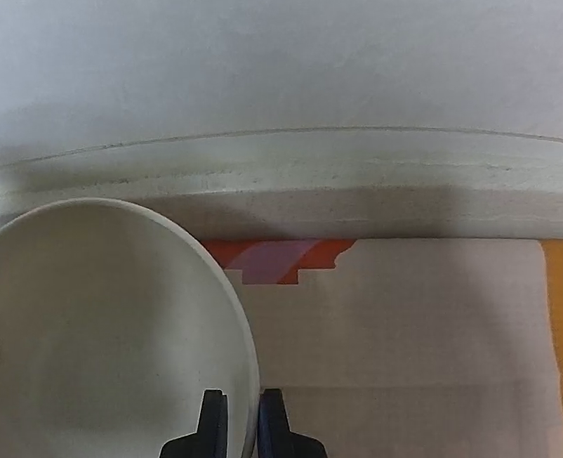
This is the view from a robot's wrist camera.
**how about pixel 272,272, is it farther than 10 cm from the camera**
Yes.

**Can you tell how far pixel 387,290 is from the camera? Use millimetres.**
178 mm.

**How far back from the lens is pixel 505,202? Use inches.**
6.9 in.

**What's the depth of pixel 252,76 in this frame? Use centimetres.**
14.9 cm.

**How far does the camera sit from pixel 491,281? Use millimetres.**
178 mm.

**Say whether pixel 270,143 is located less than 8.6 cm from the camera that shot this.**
No.

